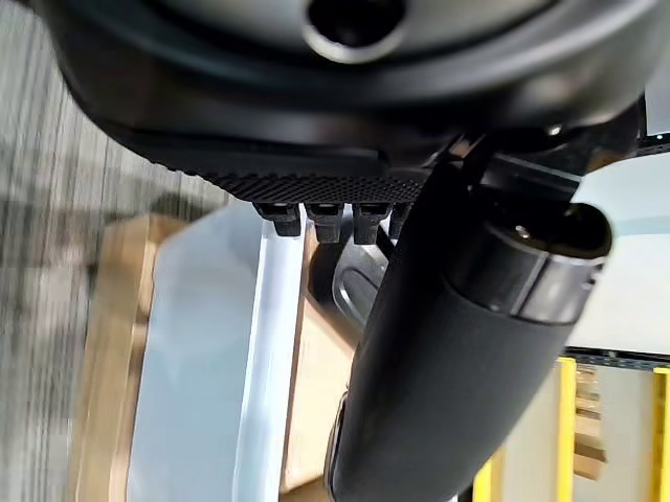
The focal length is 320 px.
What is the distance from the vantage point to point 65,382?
48.0 centimetres

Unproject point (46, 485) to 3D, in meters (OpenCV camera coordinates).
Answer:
(-0.448, 0.326, 0.459)

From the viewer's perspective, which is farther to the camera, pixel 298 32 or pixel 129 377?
pixel 129 377

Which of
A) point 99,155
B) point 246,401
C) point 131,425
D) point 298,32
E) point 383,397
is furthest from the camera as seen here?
point 99,155

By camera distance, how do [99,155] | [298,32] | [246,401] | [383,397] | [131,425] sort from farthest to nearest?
1. [99,155]
2. [131,425]
3. [246,401]
4. [383,397]
5. [298,32]

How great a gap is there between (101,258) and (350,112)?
572 mm

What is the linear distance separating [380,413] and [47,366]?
61.9 centimetres

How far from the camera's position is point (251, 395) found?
0.650 feet

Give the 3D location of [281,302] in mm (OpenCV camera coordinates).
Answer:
(-44, 24, 203)

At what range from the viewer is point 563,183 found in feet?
0.170

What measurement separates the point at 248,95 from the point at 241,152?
0.013m

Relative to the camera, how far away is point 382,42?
0.133ft

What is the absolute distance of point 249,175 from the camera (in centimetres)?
7.2

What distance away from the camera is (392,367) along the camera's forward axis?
5.9 cm

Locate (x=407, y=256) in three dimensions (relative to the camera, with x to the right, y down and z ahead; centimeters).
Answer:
(1.0, -0.1, 5.7)

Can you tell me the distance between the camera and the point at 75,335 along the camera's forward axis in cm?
48.9

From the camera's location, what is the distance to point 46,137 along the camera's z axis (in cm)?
46.3

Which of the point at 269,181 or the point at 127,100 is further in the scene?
the point at 269,181

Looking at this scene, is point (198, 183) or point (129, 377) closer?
point (129, 377)

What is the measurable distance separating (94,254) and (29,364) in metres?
0.177

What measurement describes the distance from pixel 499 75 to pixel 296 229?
136 millimetres

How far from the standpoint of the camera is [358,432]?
0.070m

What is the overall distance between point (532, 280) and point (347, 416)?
0.051 metres
